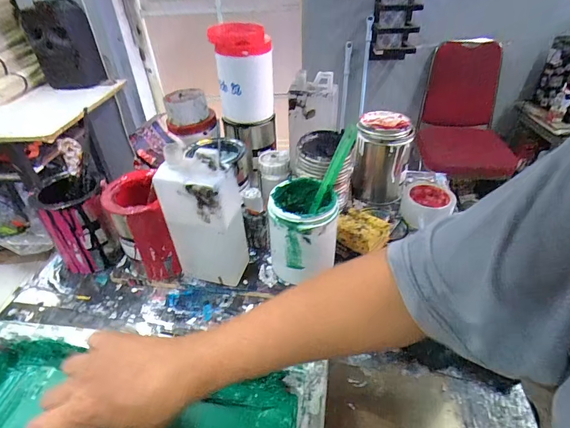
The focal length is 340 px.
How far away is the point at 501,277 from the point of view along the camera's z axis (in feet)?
0.788

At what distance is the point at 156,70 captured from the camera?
201.1 cm

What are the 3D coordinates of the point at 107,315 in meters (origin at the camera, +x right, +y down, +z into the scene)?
(-0.273, 0.156, 0.527)

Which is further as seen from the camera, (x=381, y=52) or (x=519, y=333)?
(x=381, y=52)

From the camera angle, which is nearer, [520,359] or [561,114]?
[520,359]

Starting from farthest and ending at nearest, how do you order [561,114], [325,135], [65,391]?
[561,114], [325,135], [65,391]

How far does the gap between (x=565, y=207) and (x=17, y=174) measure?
1.722 metres

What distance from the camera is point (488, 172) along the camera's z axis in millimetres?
1793

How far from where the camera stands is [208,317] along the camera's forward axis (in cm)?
51.4

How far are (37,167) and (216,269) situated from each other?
128.5 centimetres

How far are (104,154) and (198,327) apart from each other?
5.561ft

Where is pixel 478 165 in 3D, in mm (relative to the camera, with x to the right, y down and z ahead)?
(1008, -249, 1780)

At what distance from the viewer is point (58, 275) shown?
1.931 ft

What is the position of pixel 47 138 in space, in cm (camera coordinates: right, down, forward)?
(-87.5, -27.6, 126.1)

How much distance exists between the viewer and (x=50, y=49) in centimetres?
161.7

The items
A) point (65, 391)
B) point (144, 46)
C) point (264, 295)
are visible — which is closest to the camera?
point (65, 391)

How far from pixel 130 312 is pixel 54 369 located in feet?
0.375

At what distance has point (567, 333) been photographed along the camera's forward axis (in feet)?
0.717

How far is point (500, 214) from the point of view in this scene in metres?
0.248

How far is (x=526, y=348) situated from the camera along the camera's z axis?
0.244 m

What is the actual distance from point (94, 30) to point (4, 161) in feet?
2.508

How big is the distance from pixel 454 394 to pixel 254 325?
28.3 centimetres

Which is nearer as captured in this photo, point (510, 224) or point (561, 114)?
point (510, 224)
